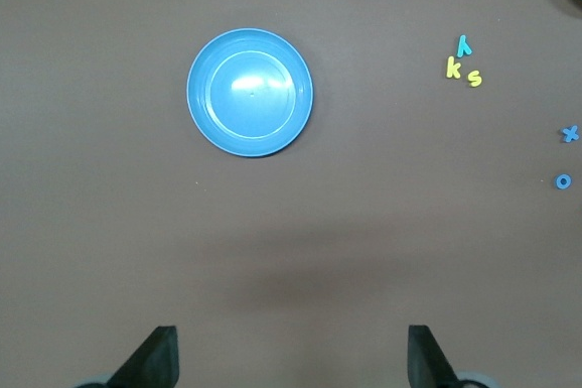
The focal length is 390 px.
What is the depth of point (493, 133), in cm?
65.0
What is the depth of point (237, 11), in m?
0.616
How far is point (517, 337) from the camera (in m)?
0.704
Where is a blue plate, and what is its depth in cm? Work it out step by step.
Position in the image: (250, 91)
Edges: (250, 28), (250, 156)
Apparent size = 156 - 28 = 128 px
Actual size ≈ 19.8 cm
Distance = focal length × actual size / apparent size = 390 × 19.8 / 128 = 60.3 cm
